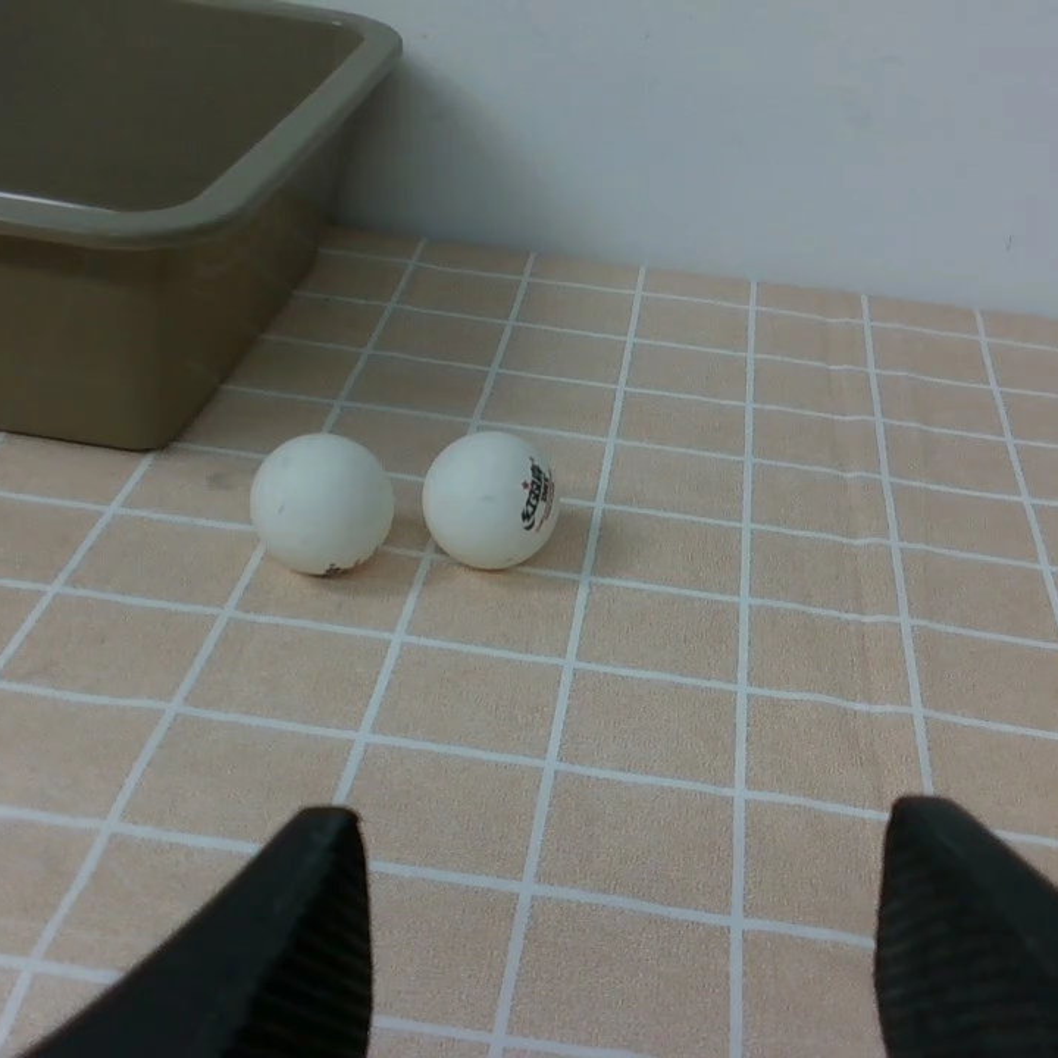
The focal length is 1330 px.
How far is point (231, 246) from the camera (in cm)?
41.8
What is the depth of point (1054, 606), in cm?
40.6
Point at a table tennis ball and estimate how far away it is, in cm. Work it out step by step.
Pixel: (324, 487)
Edge pixels: (257, 472), (386, 536)
Size in pixels = sqrt((386 - 257)^2 + (536 - 472)^2) = 144 px
Real size ≈ 3.9 cm
Depth = focal length * real size / size in pixels = 1330 * 3.9 / 144 = 36.0 cm
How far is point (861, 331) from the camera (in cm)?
55.0
